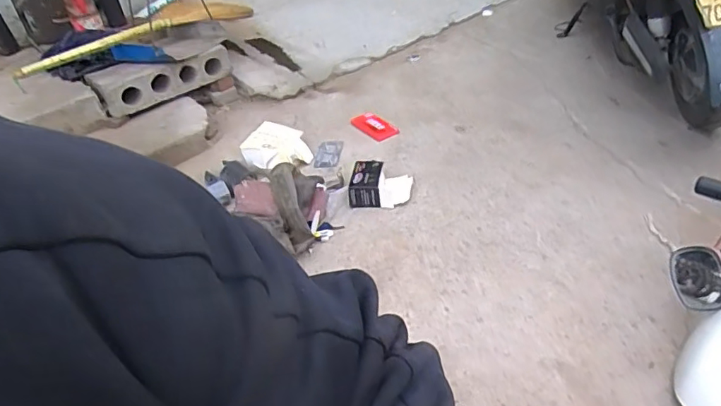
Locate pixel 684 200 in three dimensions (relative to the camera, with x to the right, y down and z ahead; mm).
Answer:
(833, -7, 1315)

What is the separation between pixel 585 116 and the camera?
1.652m

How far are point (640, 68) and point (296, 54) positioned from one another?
1276mm

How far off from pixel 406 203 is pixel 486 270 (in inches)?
11.97

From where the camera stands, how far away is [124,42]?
197.7cm

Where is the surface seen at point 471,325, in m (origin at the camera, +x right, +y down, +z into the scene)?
(0.230, 0.253, 1.081)

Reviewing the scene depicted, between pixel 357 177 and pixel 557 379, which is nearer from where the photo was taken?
pixel 557 379

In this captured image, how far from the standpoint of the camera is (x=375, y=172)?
1.411m

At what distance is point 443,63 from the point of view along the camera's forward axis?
6.577 feet

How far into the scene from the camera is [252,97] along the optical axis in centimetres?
200.5

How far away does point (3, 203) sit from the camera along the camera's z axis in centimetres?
14.5

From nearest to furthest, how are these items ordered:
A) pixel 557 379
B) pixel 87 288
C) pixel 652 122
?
pixel 87 288 → pixel 557 379 → pixel 652 122

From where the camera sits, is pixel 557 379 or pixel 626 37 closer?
pixel 557 379

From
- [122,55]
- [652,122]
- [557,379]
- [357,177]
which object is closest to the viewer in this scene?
[557,379]

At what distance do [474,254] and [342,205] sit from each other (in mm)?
399

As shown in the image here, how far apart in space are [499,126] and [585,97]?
14.40 inches

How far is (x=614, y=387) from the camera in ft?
3.096

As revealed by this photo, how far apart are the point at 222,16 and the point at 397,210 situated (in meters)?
1.348

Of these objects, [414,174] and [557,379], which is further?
[414,174]

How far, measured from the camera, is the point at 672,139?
4.911 feet

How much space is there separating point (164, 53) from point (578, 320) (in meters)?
1.660

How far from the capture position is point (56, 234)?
0.151 meters

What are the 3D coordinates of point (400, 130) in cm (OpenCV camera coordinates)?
(13.0, -23.7, 168.5)
